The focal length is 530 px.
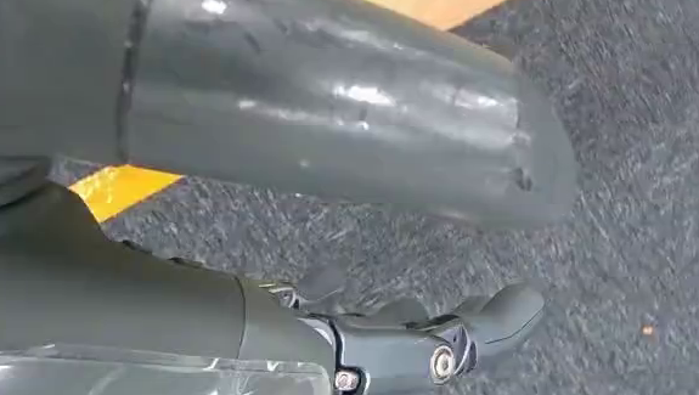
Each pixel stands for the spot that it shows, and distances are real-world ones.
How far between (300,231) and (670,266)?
22.48 inches

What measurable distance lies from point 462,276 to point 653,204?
331 mm

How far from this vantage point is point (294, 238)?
28.65 inches

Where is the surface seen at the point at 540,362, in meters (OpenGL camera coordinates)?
(0.278, -0.241, -0.752)

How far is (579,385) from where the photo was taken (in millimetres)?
756

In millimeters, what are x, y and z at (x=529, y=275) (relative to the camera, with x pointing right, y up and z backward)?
(265, -115, -758)

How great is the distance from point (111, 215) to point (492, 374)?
55.7 cm

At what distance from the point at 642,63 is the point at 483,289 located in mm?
448

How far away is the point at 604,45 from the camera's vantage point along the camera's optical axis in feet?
2.579

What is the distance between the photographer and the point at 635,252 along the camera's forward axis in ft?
2.541

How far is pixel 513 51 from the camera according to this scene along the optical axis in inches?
30.37

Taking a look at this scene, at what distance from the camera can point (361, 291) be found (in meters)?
0.735

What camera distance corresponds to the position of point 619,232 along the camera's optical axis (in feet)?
2.539

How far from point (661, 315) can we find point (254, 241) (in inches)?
24.43

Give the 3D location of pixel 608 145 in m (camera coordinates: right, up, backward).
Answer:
(0.403, 0.081, -0.779)

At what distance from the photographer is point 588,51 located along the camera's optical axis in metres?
0.783

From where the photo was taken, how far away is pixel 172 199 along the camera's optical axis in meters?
0.712

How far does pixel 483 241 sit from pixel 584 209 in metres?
0.169
